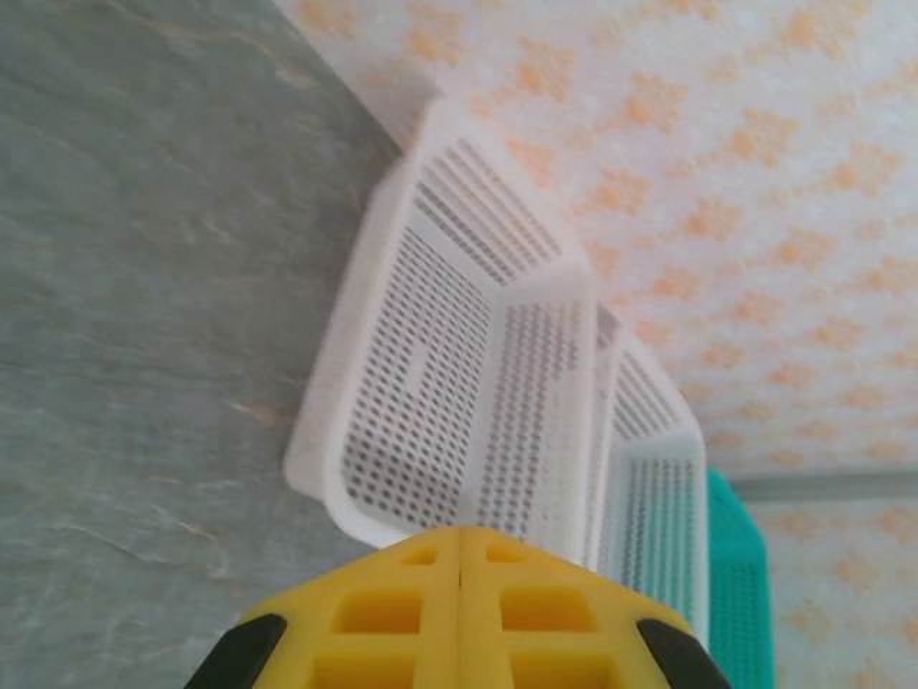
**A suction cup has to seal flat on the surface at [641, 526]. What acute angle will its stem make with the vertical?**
about 77 deg

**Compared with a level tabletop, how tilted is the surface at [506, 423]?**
about 76 deg

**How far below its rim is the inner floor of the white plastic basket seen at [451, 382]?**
about 3.9 inches

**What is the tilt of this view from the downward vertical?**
about 52 deg

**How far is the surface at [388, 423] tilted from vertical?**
about 89 deg

